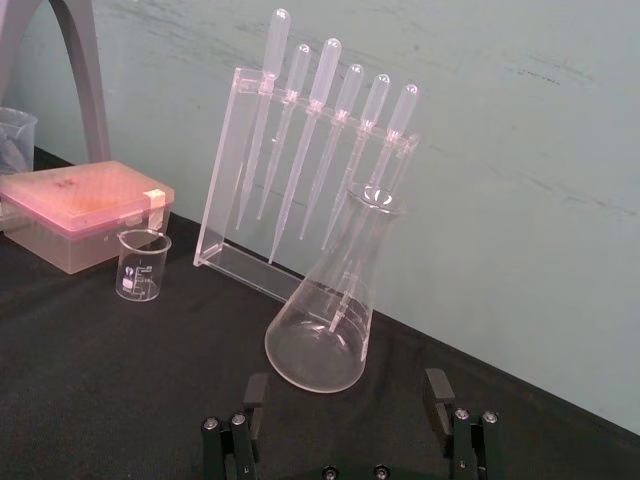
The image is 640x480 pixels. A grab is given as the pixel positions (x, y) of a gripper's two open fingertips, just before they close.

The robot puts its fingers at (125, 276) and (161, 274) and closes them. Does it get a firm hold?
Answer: No

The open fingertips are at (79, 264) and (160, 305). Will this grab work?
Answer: No

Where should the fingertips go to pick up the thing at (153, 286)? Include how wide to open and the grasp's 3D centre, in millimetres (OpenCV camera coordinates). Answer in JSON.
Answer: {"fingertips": [[114, 256], [168, 282]], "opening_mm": 54, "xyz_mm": [-153, 20, 329]}

